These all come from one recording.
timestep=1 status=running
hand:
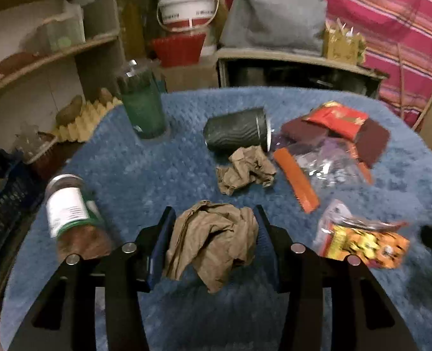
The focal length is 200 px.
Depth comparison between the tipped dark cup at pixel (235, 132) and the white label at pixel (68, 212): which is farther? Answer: tipped dark cup
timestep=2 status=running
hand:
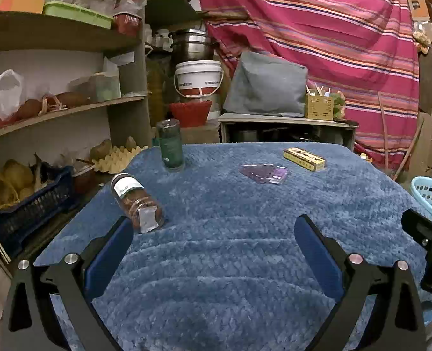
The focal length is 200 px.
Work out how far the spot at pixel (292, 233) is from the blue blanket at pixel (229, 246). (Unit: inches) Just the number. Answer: 3.7
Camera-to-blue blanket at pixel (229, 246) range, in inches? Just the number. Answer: 9.7
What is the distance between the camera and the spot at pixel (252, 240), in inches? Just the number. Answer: 10.0
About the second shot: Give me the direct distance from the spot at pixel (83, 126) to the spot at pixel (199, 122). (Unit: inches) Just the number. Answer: 23.3
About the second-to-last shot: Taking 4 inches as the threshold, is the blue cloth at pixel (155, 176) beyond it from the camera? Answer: yes
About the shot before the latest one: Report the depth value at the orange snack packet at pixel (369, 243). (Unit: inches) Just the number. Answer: 4.6
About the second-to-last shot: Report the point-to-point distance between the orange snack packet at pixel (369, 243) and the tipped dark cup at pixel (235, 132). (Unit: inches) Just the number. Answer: 7.0
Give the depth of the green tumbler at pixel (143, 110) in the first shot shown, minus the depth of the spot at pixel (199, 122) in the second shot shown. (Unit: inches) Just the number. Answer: -28.9
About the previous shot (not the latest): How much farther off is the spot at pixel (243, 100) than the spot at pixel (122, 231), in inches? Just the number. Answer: 7.4
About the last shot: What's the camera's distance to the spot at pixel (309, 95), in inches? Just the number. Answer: 34.7
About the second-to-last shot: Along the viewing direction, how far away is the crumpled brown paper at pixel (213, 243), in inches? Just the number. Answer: 3.9
